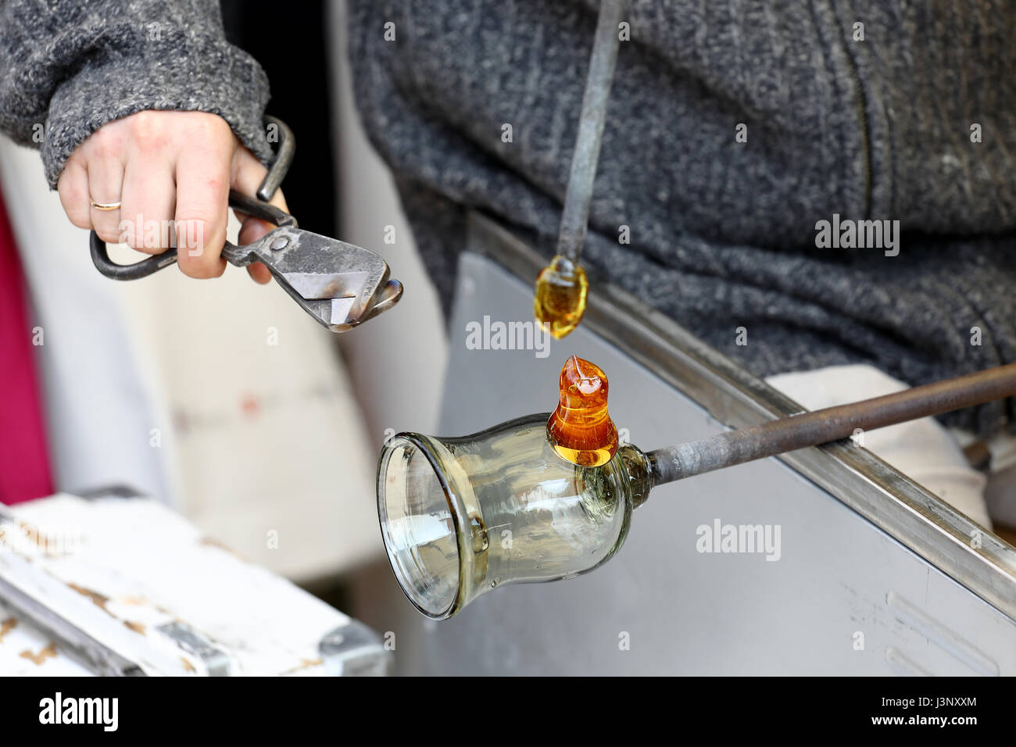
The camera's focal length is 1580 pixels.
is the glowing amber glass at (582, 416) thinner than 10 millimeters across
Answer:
no
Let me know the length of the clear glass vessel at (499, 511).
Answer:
Roughly 131 millimeters at its longest.
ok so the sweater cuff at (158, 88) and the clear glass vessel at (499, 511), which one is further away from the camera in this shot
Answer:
the sweater cuff
